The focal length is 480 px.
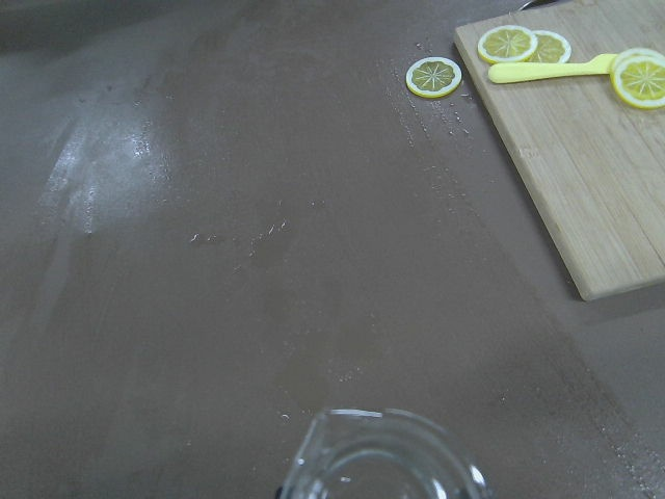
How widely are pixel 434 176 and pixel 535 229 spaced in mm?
104

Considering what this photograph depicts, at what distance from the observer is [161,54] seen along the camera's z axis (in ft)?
1.978

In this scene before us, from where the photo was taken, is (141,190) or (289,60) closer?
(141,190)

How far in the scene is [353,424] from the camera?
1.204 feet

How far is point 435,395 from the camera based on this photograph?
0.369 m

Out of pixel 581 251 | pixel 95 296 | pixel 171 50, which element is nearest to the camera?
pixel 581 251

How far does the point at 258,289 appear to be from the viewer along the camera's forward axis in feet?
1.415

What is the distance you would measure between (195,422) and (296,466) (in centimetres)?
8.9

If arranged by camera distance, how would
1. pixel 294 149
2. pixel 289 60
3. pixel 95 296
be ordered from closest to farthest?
pixel 95 296, pixel 294 149, pixel 289 60

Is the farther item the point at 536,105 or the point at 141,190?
the point at 141,190

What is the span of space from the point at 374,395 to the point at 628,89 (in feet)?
1.197

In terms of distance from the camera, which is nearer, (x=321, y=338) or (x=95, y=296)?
(x=321, y=338)

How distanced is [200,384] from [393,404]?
0.522 ft

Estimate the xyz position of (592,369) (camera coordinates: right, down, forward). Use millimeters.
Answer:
(196, 92, 363)

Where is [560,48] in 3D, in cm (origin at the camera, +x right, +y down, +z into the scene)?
(23.1, -20.3, 48.8)

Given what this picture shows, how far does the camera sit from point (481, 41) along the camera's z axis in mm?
509

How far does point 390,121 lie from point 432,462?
327 millimetres

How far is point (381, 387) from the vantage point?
377mm

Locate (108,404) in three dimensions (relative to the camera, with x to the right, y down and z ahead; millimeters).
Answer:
(-187, 131, 400)

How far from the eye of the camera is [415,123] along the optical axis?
0.496 metres

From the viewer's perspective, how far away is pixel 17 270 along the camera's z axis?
1.561ft

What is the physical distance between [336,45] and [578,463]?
48.4 cm

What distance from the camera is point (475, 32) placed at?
52.1 cm
